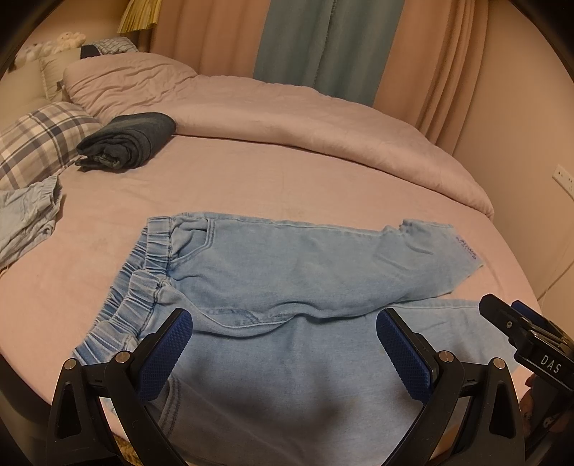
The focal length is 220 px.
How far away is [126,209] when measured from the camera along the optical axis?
295 mm

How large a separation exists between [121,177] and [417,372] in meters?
0.535

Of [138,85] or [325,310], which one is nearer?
[325,310]

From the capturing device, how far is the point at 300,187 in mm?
423

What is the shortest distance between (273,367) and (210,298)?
95 millimetres

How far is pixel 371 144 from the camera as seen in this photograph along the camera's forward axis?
525 mm

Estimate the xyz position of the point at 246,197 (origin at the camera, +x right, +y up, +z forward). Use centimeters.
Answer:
(-7.7, 8.0, 37.3)

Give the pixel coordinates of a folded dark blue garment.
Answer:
(126, 145)

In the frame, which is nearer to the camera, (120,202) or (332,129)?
(120,202)

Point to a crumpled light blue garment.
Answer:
[25, 215]

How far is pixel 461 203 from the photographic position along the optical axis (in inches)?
22.09

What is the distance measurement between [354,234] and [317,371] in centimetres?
21.3

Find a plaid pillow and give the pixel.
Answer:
(40, 136)

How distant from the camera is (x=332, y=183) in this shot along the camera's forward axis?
17.93 inches

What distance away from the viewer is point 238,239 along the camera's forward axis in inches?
11.04

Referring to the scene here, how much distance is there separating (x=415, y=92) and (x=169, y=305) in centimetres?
159.4

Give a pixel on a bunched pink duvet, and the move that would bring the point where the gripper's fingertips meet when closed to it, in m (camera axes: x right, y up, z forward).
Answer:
(305, 122), offset (0.040, 0.352, 0.383)

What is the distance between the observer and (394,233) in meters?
0.358

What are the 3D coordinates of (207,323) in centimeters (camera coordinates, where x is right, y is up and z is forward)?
(-8.0, -7.7, 19.1)

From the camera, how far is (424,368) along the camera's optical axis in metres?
0.063
